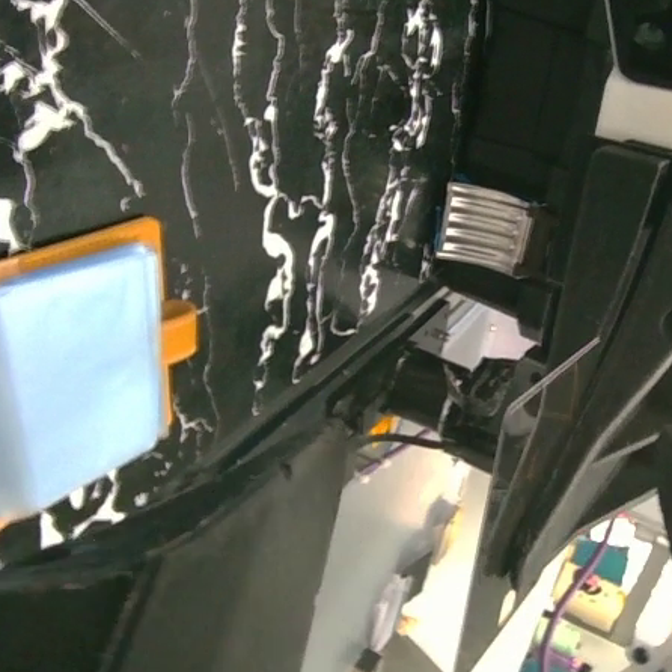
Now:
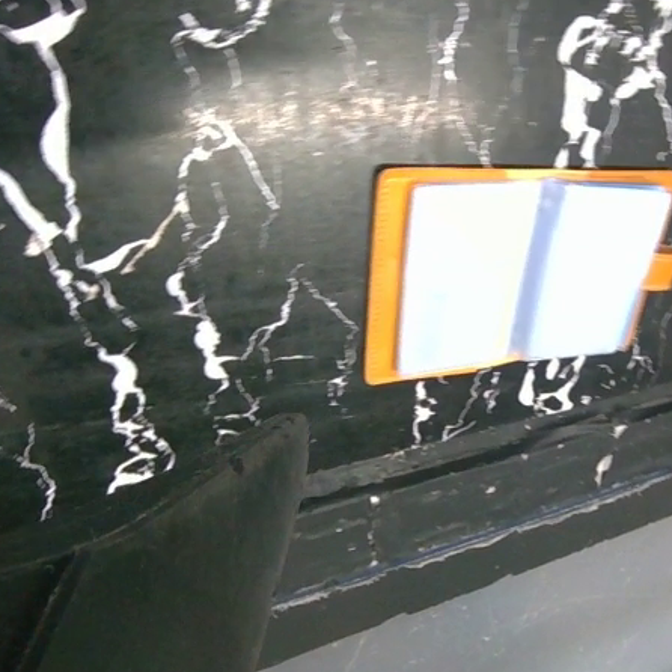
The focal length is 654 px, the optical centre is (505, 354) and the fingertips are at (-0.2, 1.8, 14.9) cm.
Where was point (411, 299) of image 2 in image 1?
out of view
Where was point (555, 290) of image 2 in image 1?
[36, 421]
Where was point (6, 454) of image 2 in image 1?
out of view
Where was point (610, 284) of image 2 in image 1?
[116, 380]
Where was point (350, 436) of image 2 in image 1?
out of view
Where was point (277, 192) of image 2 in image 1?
out of view
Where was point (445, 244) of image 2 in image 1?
out of view
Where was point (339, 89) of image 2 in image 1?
out of view
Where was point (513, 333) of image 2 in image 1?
out of view
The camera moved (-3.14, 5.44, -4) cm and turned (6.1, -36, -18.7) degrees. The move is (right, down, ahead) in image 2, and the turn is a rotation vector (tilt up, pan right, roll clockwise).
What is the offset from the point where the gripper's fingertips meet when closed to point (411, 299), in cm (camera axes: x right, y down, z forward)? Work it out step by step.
Same point in image 1: out of view, so can't triangulate
Depth by eye ≈ 28.9 cm
Right of the camera = (x - centre x) · depth / focal length = (411 - 505) · 28.9 / 654 = -4.2 cm
Down from the camera = (y - centre y) · depth / focal length = (299 - 354) · 28.9 / 654 = -2.4 cm
From the fingertips = (right, down, depth) - fingertips = (-4.2, -2.4, 28.9) - (-0.2, 1.8, 14.9) = (-4.0, -4.2, 14.0) cm
Would the fingertips close on that exact spot? no
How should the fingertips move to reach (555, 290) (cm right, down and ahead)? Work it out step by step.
Same point in image 1: (36, 421)
Lens distortion: small
Without the rotation = (36, 421) rotated by (-6.1, 36, 18.7) degrees = (495, 408)
Shift in y = 408 - 290 = 118 px
Pixels from centre = 408 - 354 = 54 px
Depth = (focal length · move down - pixels from centre · move ahead) / shift = (654 · 5.44 - 54 · (-4)) / 118 = (3557.76 - (-216)) / 118 = 3773.76 / 118 = 32.0 cm
Right of the camera = (x - centre x) · depth / focal length = (555 - 505) · 32.0 / 654 = 2.4 cm
Down from the camera = (y - centre y) · depth / focal length = (290 - 354) · 32.0 / 654 = -3.1 cm
From the fingertips = (right, down, depth) - fingertips = (2.4, -3.1, 32.0) - (-0.2, 1.8, 14.9) = (2.6, -4.9, 17.1) cm
Would the fingertips close on that exact spot? no
